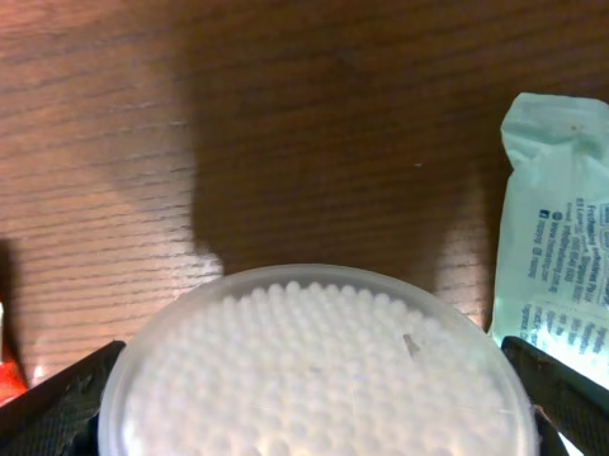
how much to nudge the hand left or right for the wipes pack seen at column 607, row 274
5.9 cm to the right.
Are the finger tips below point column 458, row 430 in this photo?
No.
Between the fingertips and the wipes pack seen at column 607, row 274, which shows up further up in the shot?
The wipes pack seen at column 607, row 274.
